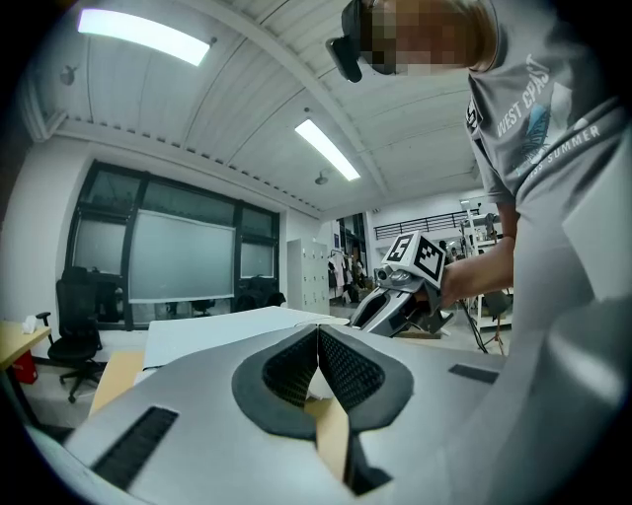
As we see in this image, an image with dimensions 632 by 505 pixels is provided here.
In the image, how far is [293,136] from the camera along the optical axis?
5.530 feet

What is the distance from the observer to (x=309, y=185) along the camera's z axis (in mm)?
2917

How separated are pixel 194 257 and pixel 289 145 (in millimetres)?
2270

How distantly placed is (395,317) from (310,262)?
2.84 metres

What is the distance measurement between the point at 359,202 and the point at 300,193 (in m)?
1.47

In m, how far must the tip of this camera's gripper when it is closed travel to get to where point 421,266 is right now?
0.16

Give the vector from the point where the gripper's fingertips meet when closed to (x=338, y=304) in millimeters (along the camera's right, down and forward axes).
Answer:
(595, 1416, 3933)

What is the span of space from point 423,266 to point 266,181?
10.084 feet

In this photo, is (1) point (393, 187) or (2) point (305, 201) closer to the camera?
(1) point (393, 187)

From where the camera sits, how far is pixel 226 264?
7.992 ft

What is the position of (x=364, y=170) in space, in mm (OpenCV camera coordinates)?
(867, -1486, 2426)

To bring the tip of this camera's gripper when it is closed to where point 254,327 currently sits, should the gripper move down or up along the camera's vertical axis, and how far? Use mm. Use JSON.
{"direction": "down", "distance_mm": 142}

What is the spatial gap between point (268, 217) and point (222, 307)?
2.12m

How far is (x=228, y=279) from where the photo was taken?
2.43m

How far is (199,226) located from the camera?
6.931 ft

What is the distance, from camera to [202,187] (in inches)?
81.74

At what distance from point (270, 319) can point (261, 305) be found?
2.762 feet

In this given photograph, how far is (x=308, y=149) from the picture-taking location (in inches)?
76.44

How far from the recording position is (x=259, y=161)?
208.9 centimetres

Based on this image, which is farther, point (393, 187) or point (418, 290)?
point (393, 187)

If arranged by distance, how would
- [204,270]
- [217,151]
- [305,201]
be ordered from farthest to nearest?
[305,201] > [204,270] > [217,151]

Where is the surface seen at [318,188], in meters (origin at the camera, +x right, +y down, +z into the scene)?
(0.037, -1.364, 3.055)

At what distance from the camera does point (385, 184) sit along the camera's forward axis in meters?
2.75

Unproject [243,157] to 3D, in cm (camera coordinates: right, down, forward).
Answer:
(-113.8, -147.9, 195.3)

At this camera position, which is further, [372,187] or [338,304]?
[338,304]

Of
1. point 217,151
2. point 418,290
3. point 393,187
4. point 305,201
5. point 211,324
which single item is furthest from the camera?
point 305,201

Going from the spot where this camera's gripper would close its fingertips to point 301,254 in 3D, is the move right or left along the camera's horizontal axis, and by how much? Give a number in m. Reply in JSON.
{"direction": "left", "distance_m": 0.294}
